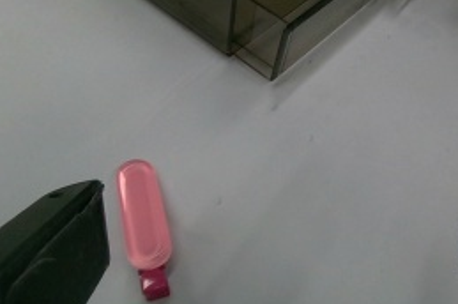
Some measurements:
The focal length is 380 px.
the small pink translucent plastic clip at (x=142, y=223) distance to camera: 13cm.
